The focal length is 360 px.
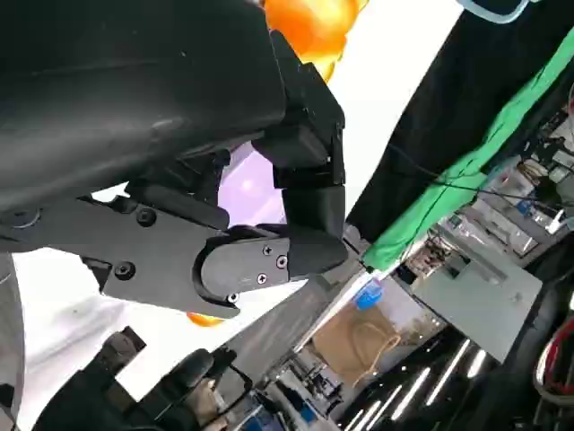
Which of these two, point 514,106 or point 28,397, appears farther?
point 514,106

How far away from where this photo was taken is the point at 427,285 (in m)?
1.347

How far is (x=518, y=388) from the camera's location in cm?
241.9

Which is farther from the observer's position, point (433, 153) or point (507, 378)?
point (507, 378)

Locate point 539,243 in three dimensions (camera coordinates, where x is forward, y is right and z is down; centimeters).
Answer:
(573.6, 406.4, 44.2)

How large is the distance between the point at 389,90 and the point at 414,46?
5.9 cm

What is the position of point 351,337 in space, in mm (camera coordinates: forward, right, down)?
(1260, 212, 430)

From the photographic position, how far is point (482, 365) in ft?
8.434

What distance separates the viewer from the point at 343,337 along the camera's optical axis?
4.163 ft

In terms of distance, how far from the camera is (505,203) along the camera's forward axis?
249.30 inches

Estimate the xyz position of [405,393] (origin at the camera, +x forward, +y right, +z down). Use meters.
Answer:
(2.946, 0.958, 1.491)

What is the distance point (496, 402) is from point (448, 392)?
1.087 feet

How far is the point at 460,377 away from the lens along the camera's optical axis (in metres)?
2.572

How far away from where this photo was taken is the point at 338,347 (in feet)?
4.148

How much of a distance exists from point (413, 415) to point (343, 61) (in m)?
3.152

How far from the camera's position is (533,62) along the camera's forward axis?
24.43 inches

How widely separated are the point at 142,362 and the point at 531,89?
32.10 inches

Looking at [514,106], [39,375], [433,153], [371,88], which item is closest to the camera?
[39,375]

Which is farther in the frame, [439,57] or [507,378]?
[507,378]

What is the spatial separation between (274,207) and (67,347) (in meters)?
0.265

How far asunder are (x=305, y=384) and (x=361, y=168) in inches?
118.73

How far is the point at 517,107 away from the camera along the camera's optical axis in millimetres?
688

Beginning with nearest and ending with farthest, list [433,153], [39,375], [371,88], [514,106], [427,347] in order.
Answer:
[39,375] < [371,88] < [514,106] < [433,153] < [427,347]
